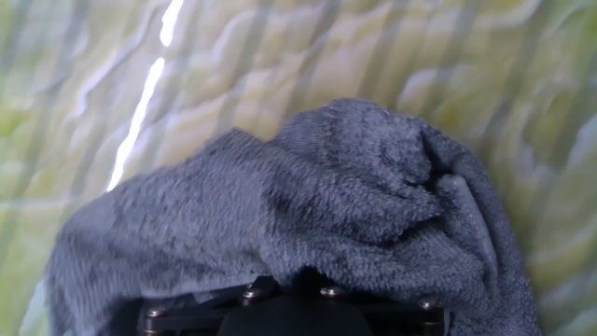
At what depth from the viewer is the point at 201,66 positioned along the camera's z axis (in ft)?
0.90

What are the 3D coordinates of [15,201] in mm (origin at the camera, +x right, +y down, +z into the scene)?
(-198, 25, 294)

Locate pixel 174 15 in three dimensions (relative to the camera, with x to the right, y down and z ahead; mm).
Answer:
(-82, -97, 276)

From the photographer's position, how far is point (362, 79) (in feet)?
0.86

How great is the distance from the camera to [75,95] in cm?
28.6

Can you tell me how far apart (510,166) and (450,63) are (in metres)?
0.07

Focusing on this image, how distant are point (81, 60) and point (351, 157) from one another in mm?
204

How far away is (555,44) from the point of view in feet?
0.81

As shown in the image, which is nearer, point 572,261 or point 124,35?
point 572,261

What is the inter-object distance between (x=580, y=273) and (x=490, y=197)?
0.09 metres

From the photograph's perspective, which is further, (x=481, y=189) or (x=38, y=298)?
(x=38, y=298)

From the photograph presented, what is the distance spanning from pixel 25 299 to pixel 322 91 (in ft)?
0.82

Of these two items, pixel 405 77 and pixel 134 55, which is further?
pixel 134 55

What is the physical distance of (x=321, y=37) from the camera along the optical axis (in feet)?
0.87

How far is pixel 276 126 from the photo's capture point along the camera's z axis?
270mm

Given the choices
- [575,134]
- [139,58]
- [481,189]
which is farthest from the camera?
[139,58]

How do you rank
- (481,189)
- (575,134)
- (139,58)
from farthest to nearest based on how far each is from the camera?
(139,58)
(575,134)
(481,189)

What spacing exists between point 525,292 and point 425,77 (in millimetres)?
130

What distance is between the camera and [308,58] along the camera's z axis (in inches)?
10.47

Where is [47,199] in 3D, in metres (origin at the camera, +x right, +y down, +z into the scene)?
(-0.174, 0.024, 0.291)

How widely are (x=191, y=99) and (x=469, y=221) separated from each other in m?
0.18

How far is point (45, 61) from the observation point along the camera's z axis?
0.29 meters

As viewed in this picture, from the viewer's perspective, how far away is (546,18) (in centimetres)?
24.7
